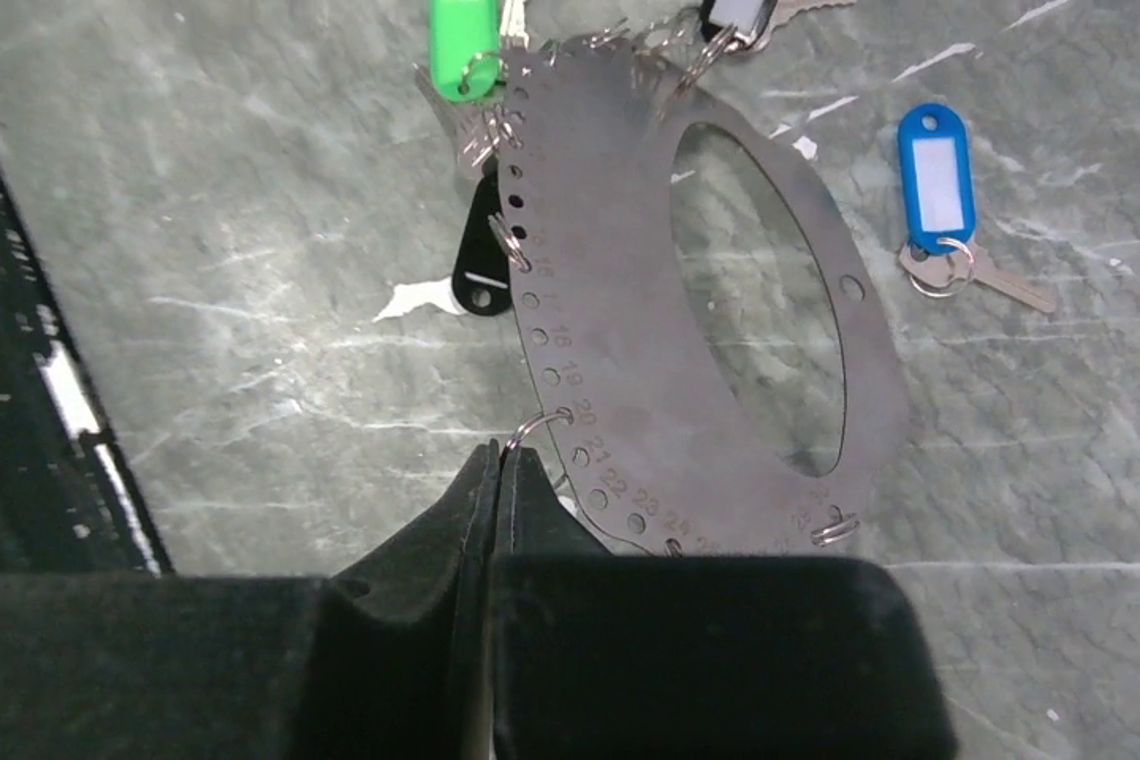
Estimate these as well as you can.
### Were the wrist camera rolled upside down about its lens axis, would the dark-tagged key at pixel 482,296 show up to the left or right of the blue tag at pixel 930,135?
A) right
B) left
A

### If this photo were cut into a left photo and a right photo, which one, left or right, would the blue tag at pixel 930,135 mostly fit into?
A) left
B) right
B

